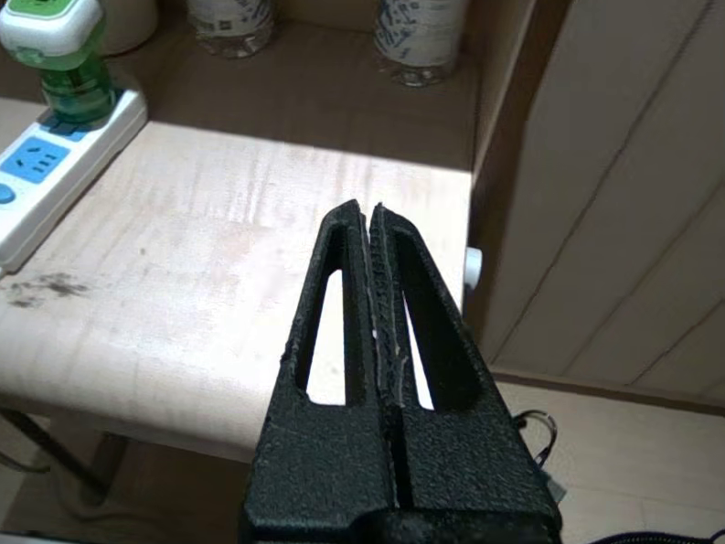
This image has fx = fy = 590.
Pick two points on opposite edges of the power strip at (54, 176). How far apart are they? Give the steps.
Physical span ≈ 5.8 cm
Edges: (17, 139), (76, 198)
Span in the image = √((76 − 17)² + (198 − 139)²) = 83 px
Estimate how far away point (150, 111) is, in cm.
46.6
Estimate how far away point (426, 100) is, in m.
0.46
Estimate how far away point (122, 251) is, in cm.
38.7
